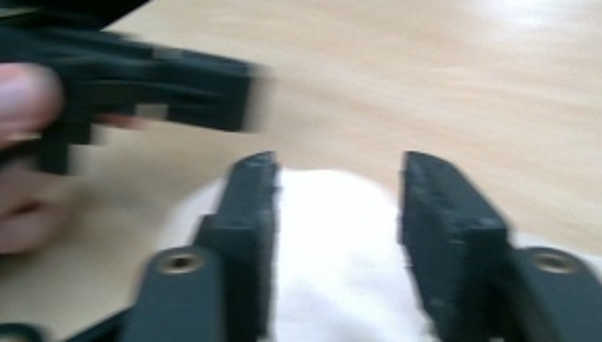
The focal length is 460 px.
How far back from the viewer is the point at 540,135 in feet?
0.658

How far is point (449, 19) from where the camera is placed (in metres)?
0.285

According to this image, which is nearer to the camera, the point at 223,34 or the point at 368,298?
the point at 368,298

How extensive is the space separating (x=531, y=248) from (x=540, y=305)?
0.049 ft

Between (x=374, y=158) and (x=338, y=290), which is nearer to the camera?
(x=338, y=290)

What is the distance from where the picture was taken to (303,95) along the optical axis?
0.266m

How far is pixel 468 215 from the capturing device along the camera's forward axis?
0.244 feet

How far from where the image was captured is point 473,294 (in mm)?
75

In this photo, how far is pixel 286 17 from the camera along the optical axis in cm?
34.3

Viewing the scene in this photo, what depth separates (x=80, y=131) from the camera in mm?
171

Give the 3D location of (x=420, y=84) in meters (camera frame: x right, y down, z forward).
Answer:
(0.065, -0.047, 0.247)

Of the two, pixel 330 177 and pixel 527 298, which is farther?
pixel 330 177

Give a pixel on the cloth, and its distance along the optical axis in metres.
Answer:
[332, 269], 0.179 metres

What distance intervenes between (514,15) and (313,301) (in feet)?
0.701

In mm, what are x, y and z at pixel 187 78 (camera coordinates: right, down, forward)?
(-43, -35, 175)

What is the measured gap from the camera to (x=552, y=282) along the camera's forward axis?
0.213 ft

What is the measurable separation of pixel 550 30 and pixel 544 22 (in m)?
0.011
